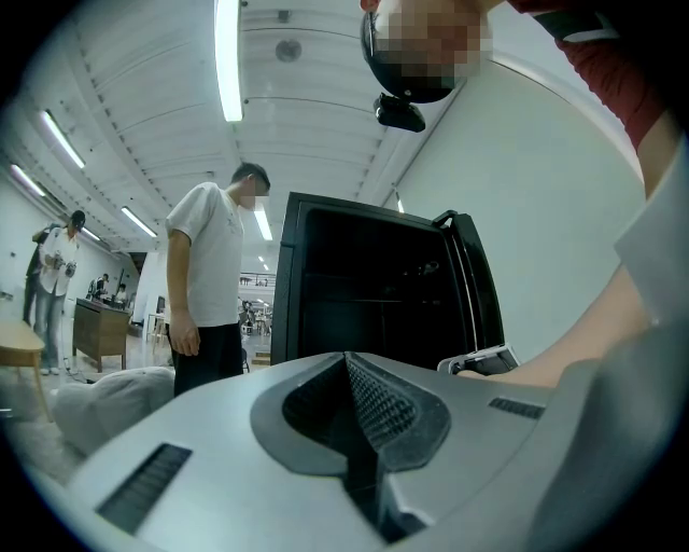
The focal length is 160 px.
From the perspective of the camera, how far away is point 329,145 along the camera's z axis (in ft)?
6.844

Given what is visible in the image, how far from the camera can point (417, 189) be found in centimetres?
195.3

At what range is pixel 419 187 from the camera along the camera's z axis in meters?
1.899

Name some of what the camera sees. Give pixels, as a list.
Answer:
- bystander (210, 270)

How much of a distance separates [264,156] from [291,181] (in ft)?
2.245

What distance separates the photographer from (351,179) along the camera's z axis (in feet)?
9.032

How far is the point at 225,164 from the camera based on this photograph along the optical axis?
2.157 m

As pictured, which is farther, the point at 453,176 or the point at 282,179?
the point at 282,179

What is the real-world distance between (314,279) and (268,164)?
2.897 m

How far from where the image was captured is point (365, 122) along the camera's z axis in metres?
1.729

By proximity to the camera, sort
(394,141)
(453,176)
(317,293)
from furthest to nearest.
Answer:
(394,141) → (453,176) → (317,293)

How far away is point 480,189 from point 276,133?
8.668ft

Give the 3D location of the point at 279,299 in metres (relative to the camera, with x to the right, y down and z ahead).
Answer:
(-0.082, 0.034, 0.200)

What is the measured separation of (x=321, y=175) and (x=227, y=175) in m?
1.786

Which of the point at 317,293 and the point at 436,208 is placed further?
the point at 436,208

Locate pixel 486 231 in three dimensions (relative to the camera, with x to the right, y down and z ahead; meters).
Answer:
(1.164, -0.339, 1.045)

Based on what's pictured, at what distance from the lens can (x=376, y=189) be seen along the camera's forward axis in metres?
2.602

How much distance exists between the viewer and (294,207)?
0.253m
